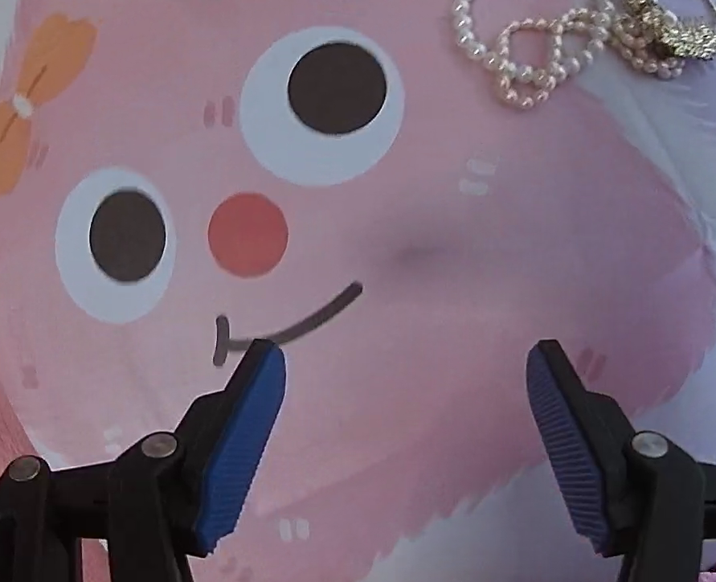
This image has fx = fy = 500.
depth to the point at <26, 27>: 20.5 centimetres
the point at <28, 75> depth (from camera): 20.6 centimetres
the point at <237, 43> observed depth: 19.5 centimetres
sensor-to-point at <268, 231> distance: 19.9 centimetres
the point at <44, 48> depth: 20.4 centimetres
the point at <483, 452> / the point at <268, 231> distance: 12.8 centimetres
